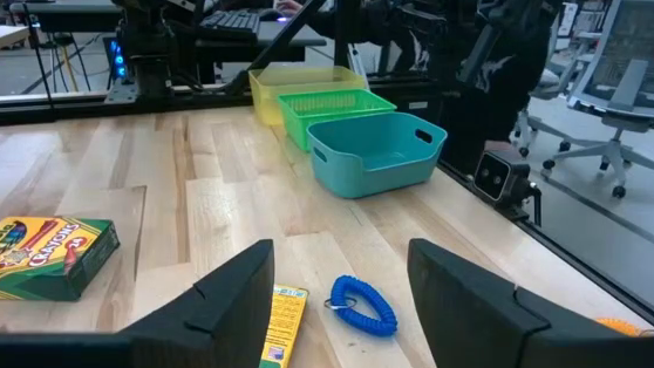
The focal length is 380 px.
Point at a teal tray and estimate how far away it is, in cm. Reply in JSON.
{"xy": [374, 151], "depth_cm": 50.4}
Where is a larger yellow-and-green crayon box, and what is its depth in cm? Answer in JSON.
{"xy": [36, 258], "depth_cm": 28.8}
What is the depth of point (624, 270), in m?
1.579
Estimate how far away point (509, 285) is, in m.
0.076
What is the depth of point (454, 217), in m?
0.394
